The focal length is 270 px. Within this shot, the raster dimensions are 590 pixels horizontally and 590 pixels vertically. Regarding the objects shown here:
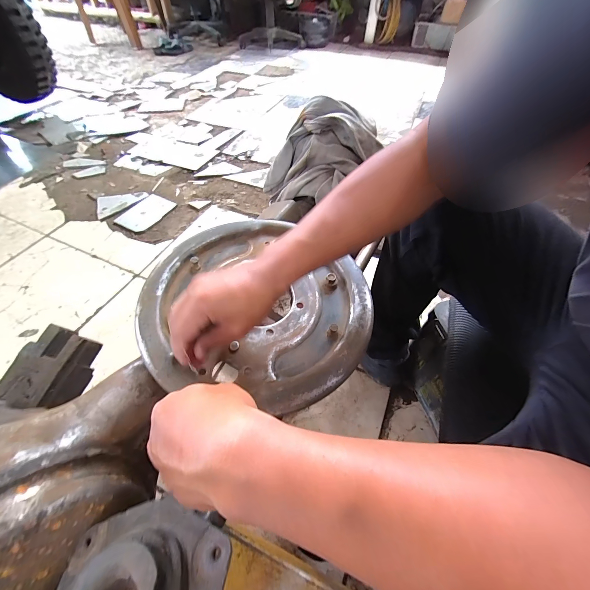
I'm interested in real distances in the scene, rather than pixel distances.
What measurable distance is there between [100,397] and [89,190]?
3.536 feet

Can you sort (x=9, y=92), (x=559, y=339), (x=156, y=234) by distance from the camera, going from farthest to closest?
(x=9, y=92)
(x=156, y=234)
(x=559, y=339)

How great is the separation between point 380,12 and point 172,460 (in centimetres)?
221.3

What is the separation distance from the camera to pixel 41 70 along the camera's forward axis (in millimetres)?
1165

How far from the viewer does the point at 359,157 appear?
51.1cm

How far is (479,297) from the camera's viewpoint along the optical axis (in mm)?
394

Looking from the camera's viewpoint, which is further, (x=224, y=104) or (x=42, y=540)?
(x=224, y=104)

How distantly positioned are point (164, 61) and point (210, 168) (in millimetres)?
1343

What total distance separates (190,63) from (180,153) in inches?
43.71

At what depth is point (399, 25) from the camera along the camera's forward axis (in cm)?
158.7

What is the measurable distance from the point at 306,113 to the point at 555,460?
0.577 meters

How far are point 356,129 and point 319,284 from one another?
0.992 feet

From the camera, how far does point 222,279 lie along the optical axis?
27.5 cm

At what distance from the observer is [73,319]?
0.731 meters

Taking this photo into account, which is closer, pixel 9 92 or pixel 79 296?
pixel 79 296

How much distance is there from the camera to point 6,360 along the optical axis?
0.645 m

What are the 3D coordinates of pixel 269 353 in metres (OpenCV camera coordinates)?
(-0.030, 0.070, 0.330)

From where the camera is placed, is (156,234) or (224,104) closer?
(156,234)

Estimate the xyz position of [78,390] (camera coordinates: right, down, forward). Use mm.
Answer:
(-363, 160, 460)

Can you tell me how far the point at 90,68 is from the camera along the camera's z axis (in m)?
1.747

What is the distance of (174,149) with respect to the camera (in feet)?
4.132

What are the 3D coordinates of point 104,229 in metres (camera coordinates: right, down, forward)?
(-0.644, -0.220, 0.924)

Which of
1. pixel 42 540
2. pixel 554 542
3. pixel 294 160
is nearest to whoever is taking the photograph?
pixel 554 542
